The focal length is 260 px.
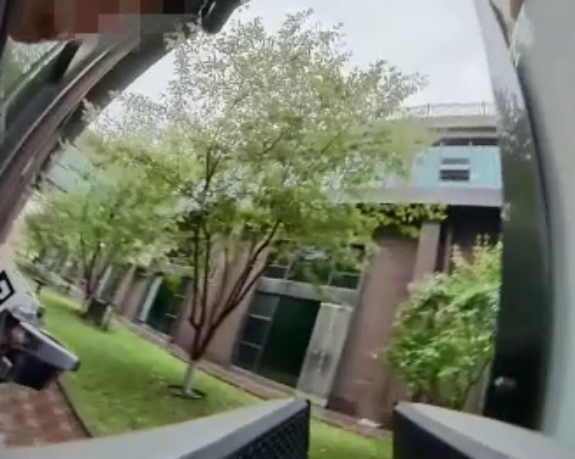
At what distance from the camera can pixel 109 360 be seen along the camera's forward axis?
370.0 centimetres

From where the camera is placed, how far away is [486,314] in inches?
65.18

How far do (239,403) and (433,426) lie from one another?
4774 millimetres

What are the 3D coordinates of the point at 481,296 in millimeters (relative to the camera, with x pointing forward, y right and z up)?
(1747, 1583, -520)

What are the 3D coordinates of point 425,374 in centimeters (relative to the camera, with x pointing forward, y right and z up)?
(196.7, 123.5, -132.6)

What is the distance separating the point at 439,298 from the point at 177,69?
4569 mm

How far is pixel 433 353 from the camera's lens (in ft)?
6.102

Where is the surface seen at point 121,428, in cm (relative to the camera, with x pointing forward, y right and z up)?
(193.2, -165.0, -171.7)

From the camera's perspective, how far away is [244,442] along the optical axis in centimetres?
6.0

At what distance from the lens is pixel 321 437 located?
3.125 meters

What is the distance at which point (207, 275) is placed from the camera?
14.104 feet

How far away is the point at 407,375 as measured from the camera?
80.62 inches

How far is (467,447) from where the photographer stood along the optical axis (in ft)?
0.144

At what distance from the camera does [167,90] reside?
379.6 centimetres
